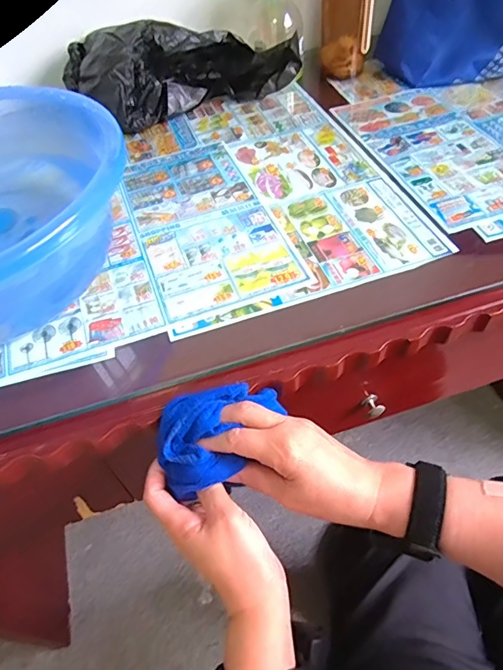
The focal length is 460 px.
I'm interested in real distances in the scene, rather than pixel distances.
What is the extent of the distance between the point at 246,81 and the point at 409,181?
324 millimetres

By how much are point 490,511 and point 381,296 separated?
0.655ft

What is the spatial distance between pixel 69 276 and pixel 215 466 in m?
0.231

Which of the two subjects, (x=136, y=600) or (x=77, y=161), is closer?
(x=77, y=161)

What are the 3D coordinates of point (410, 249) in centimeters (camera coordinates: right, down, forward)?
(15.8, -8.5, 45.7)

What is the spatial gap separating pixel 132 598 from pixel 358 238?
3.077 ft

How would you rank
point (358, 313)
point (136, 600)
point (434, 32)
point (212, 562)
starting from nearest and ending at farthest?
point (212, 562)
point (358, 313)
point (434, 32)
point (136, 600)

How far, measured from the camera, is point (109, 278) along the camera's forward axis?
18.43 inches

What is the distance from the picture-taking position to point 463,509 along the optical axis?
30.9 centimetres

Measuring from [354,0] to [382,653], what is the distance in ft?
2.533

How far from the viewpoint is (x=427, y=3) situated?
2.048 ft

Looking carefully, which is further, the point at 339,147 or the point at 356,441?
the point at 356,441

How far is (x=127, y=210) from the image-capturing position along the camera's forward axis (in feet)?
1.761

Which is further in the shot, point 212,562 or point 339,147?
point 339,147

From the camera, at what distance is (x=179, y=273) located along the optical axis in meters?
0.462

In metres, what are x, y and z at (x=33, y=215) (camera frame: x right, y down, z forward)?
(-0.231, -0.126, 0.485)

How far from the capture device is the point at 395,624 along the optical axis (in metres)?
0.435

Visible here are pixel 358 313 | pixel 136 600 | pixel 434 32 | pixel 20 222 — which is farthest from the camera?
pixel 136 600

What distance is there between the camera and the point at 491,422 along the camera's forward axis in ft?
3.695

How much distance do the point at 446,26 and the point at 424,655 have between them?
0.746m

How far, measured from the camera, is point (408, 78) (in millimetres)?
670

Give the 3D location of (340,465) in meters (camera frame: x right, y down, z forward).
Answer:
(0.064, 0.094, 0.333)

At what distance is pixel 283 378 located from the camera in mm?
387
